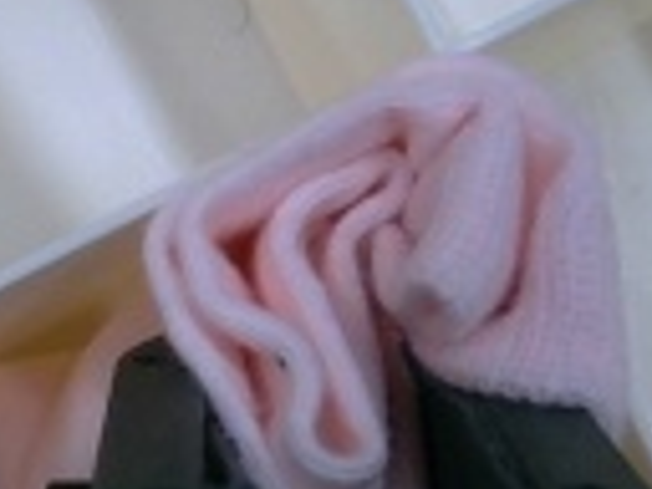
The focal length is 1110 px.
Measured from the camera, pixel (53,216) is 5.5 inches away.
The range from the camera to pixel (109,119) is 5.6 inches.
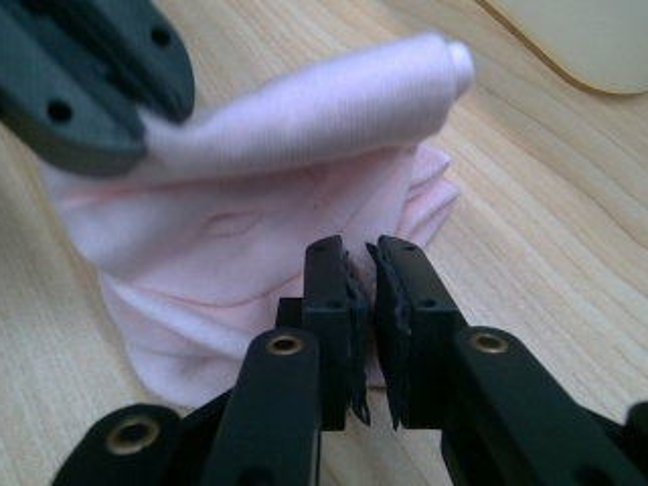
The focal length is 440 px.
Measured from the camera, pixel (300,185) is 3.8 inches away.
The range from the camera to pixel (626,329) is 4.9 inches.
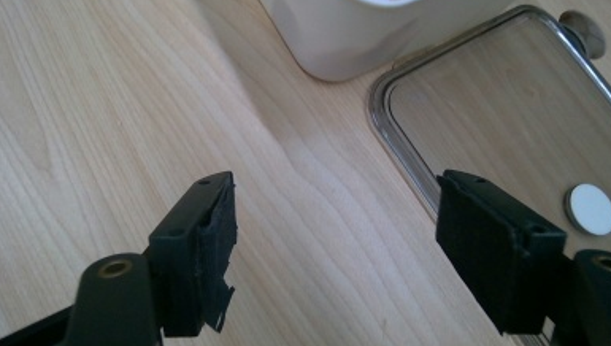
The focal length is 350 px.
Measured from the camera, pixel (264,302) is 6.8 inches away.
The range from the camera to pixel (548,175) is 9.3 inches.
